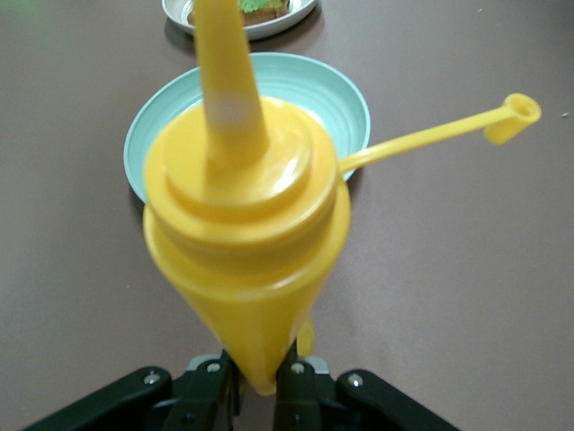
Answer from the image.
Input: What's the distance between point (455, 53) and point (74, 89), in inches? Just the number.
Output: 15.9
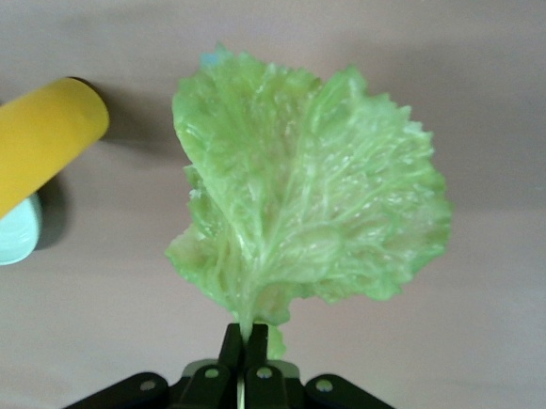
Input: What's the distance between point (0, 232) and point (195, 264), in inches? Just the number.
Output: 12.6
